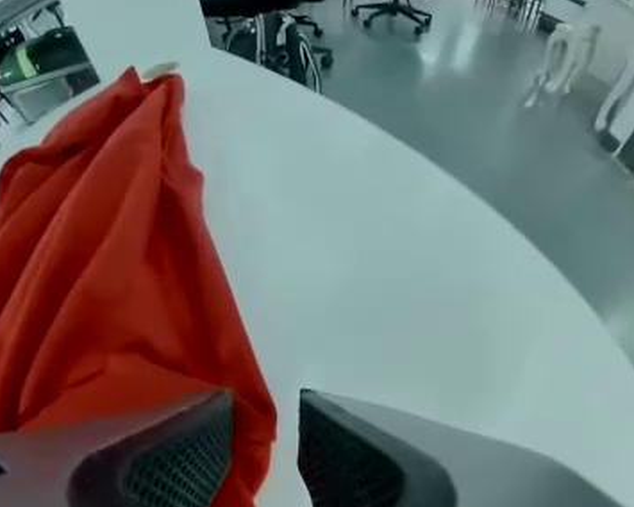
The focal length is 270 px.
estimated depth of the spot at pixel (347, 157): 7.7 inches.
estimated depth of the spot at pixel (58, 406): 3.5 inches.
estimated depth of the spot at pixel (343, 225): 6.5 inches.
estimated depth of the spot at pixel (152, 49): 16.0 inches.
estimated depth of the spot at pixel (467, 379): 4.8 inches.
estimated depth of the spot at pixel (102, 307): 4.3 inches.
